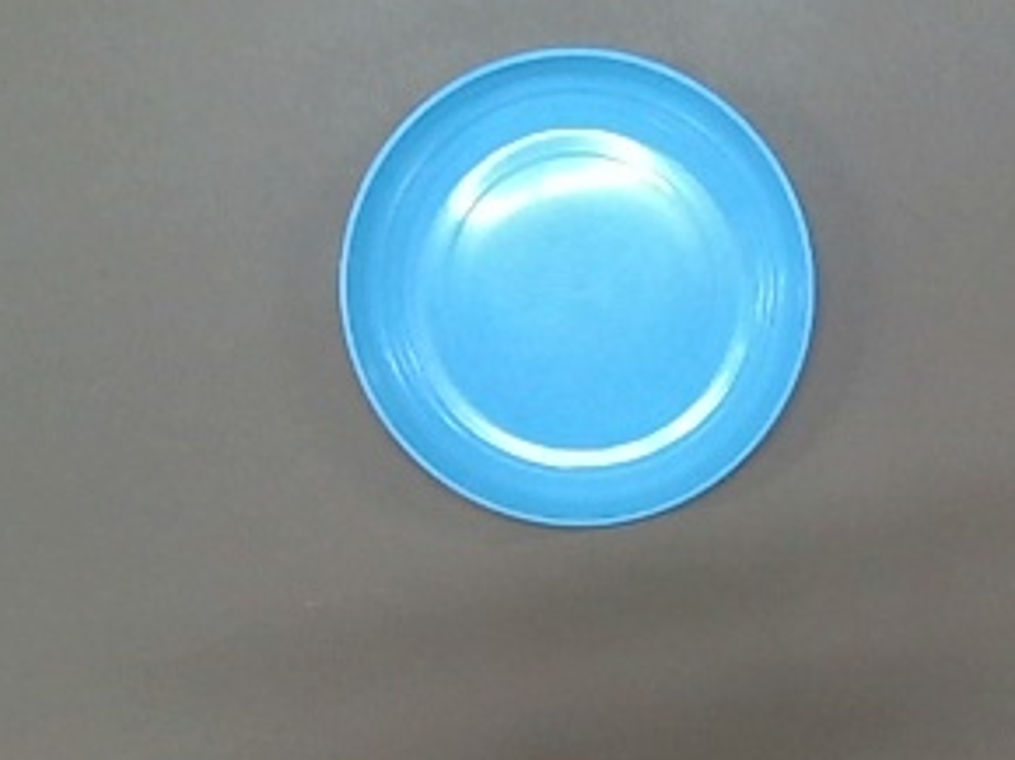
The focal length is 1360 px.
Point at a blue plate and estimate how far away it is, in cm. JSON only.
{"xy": [579, 281], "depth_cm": 58.5}
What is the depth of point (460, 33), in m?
0.567
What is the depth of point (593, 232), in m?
0.582
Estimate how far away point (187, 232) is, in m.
0.579
